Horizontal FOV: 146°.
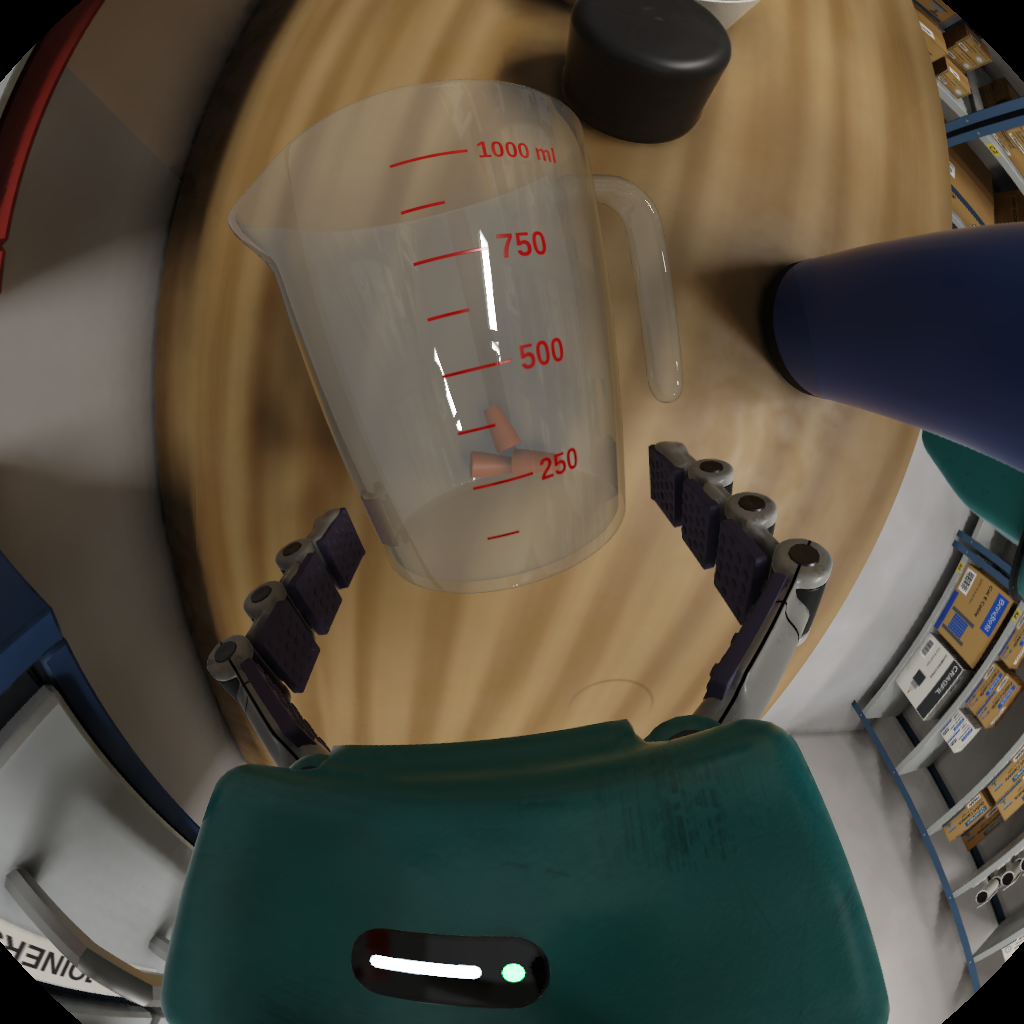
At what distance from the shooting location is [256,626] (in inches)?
3.68

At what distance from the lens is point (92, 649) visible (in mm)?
176

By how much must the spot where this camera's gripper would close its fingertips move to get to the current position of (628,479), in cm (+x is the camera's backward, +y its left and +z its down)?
(-5.9, -6.8, -1.3)

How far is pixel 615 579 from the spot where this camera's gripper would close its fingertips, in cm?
11.5

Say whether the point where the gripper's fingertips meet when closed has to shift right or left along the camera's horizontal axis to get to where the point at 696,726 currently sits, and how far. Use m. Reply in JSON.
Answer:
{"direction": "right", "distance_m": 0.033}

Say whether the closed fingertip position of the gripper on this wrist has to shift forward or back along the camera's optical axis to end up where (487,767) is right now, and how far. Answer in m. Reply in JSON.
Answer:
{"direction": "back", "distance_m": 0.107}

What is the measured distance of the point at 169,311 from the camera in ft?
0.61

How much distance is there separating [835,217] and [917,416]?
0.15 meters

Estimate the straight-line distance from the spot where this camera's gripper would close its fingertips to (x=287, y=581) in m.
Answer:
0.08

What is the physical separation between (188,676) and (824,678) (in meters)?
2.15

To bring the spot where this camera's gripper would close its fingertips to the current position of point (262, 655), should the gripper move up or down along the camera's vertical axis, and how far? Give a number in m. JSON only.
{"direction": "down", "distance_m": 0.042}

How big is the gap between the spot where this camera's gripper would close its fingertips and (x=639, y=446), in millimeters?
93

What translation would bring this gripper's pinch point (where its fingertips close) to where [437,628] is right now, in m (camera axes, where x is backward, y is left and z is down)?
(-0.110, 0.045, 0.082)

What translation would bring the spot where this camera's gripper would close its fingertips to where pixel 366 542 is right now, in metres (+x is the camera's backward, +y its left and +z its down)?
(-0.089, 0.085, 0.023)

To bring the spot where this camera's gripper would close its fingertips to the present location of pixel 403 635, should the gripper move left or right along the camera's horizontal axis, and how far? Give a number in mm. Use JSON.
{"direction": "left", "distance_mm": 70}

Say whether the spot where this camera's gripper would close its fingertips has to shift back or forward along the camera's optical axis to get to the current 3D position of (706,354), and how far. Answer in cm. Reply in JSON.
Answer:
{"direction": "forward", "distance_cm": 2.9}

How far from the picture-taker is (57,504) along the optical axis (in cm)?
14.1

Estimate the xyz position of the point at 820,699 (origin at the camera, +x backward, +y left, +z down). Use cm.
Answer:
(-140.9, -150.6, 91.5)

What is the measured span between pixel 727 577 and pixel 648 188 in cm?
18.7

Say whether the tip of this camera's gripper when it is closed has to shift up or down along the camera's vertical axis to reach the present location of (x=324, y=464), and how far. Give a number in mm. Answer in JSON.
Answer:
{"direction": "up", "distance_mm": 24}
